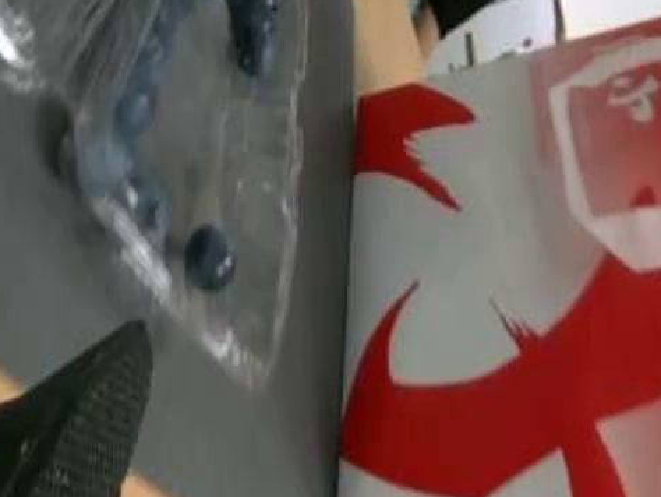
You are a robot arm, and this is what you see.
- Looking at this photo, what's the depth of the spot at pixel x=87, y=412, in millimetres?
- 94 millimetres
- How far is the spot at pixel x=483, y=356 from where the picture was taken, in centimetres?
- 38 centimetres
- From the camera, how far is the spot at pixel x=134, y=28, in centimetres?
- 25 centimetres
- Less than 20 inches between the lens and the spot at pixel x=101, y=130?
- yes
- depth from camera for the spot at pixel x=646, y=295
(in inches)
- 14 inches
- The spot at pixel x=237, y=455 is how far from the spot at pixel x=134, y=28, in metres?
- 0.13 metres
